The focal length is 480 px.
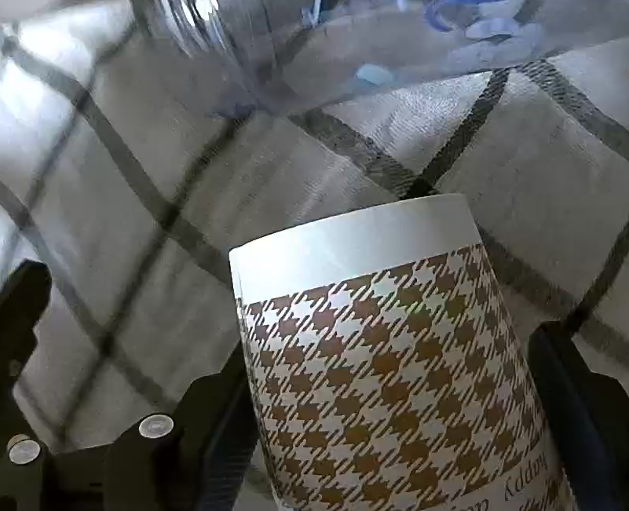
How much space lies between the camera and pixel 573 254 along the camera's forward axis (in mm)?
127

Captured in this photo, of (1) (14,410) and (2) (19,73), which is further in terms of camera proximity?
(2) (19,73)

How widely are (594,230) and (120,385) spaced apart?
0.169 m

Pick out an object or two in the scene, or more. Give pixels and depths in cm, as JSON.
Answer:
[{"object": "paper cup", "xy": [405, 420], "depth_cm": 7.5}]

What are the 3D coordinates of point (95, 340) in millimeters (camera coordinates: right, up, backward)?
(-83, -33, -166)

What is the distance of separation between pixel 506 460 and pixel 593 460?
0.62 inches

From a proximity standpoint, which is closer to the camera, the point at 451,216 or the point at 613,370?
the point at 451,216

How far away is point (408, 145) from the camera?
13.6 centimetres

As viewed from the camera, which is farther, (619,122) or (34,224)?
(34,224)

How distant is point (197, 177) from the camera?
152mm

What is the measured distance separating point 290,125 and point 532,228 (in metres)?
0.078

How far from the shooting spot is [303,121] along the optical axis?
14.2 centimetres

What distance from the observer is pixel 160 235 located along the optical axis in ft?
0.513

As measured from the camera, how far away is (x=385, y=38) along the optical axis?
8.6cm

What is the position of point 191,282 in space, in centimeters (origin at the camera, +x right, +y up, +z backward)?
(-4.0, -0.9, -15.5)

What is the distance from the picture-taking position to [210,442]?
0.080 metres

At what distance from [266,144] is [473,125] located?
6.3 cm

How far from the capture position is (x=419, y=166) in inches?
5.35
